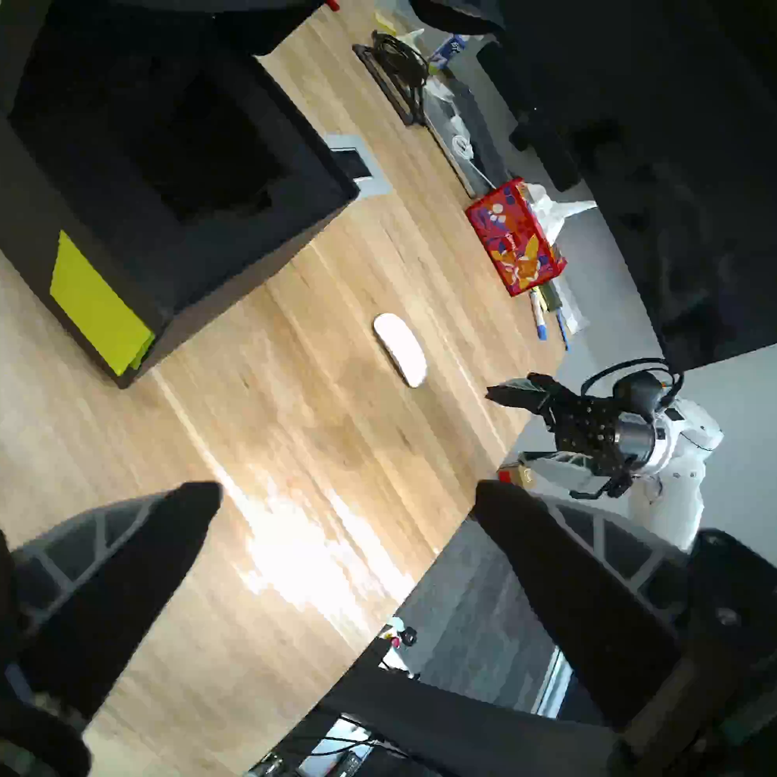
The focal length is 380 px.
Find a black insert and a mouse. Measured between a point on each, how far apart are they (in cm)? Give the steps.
Black insert: at (214, 152), depth ≈ 25.0 cm
Mouse: at (398, 350), depth ≈ 52.6 cm
Difference in the image plane ≈ 19.8 cm
Depth difference = 52.6 − 25.0 = 27.6 cm
Total distance = √(difference in the image plane² + depth difference²) = √(19.8² + 27.6²) = 34.0 cm
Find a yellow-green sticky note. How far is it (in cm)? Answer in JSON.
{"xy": [98, 308], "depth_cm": 21.5}
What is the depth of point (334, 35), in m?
0.702
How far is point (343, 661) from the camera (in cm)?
36.5
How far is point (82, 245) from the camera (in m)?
0.183
